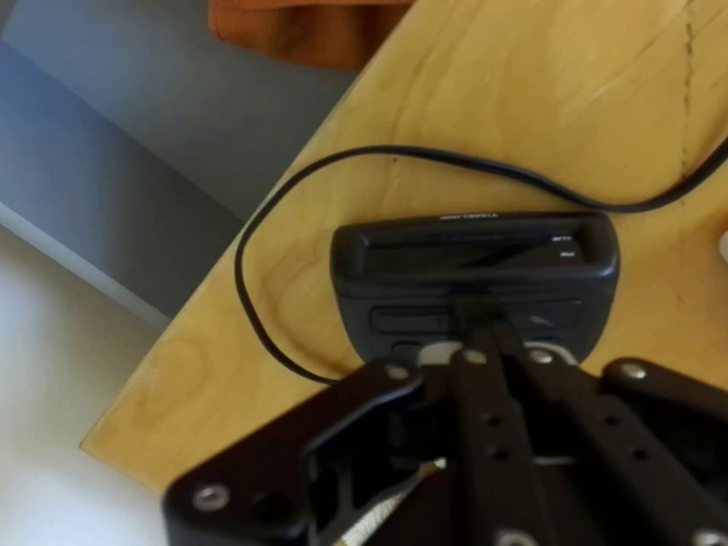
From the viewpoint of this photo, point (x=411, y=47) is 0.19 m away.
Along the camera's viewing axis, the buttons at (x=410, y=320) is 0.19 m out.
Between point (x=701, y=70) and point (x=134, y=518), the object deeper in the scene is point (x=134, y=518).
